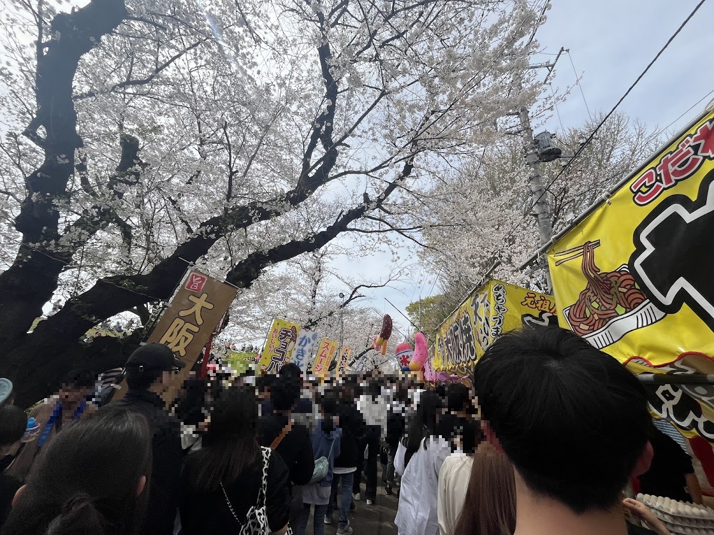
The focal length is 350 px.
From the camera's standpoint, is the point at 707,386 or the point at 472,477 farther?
the point at 707,386

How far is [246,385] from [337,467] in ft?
11.1

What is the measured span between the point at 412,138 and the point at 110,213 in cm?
633

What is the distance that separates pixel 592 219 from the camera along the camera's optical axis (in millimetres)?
2635

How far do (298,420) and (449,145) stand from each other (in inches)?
270

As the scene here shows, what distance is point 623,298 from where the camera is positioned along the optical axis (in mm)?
2336

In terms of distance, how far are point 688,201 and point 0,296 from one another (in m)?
8.33

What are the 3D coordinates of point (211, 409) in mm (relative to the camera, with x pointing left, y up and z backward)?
(970, -945, -2318)

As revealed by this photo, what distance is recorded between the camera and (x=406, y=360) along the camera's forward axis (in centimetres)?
1205

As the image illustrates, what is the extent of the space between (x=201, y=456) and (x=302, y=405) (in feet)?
5.92

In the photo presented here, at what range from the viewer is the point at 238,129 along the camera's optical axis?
7.70 metres

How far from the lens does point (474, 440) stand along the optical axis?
2.03m

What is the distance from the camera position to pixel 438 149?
26.5 feet

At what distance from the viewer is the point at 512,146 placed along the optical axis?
15750 mm

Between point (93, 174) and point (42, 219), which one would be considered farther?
point (93, 174)

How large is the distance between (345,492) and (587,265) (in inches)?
196

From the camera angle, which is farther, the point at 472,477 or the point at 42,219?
the point at 42,219

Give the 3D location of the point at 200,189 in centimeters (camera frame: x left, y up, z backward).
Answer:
(369, 184, -817)

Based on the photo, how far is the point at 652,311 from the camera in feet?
6.99

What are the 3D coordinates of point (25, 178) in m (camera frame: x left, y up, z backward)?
(5.80, 1.56, -6.09)

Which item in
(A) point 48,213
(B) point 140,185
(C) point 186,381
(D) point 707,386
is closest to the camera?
(D) point 707,386

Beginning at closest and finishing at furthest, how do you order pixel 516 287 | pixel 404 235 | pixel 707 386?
pixel 707 386
pixel 516 287
pixel 404 235

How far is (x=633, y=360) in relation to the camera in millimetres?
2199
